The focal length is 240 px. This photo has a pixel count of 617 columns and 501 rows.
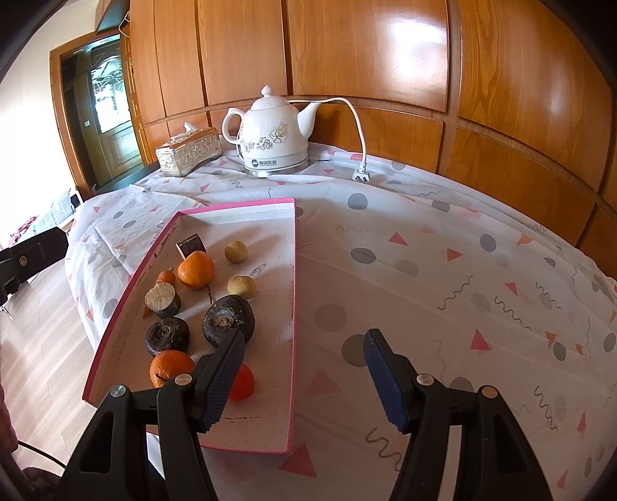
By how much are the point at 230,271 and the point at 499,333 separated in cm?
31.4

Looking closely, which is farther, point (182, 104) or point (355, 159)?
point (182, 104)

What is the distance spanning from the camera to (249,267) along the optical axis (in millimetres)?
265

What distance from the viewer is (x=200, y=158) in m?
0.576

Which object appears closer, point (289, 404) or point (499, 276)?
point (289, 404)

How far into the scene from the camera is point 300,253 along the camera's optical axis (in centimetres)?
27.9

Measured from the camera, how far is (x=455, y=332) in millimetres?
195

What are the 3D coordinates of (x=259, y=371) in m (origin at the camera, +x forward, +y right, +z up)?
(0.175, -0.035, -0.083)

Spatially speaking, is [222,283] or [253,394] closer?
[253,394]

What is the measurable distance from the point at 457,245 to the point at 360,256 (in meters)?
0.157

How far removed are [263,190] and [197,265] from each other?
0.682ft

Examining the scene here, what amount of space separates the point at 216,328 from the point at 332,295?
11.4cm

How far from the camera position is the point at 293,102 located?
1.597 feet

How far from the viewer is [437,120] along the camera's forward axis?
341 mm

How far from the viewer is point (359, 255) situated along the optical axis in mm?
273

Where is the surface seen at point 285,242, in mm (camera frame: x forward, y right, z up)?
(294, -22, 32)

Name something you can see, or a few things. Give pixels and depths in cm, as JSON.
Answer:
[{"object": "patterned tablecloth", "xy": [444, 270], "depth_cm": 25.6}, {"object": "pink-rimmed tray", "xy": [295, 247], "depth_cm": 24.0}, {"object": "silver tissue box", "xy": [189, 152], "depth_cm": 53.9}, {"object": "white floral kettle", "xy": [273, 135], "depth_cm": 41.0}]

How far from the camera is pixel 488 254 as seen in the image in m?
0.274
